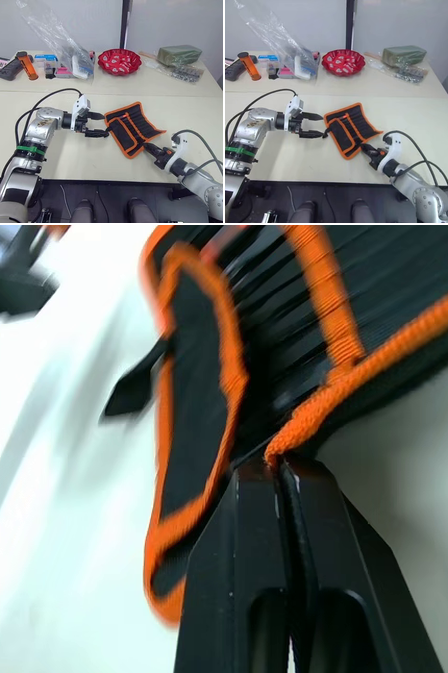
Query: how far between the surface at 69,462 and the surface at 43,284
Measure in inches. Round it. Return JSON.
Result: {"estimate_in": 4}
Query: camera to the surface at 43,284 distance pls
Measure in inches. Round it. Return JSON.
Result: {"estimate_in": 8}
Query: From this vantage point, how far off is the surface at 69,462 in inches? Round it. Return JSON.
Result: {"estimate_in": 10}
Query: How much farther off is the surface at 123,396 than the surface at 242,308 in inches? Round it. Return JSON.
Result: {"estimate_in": 2}
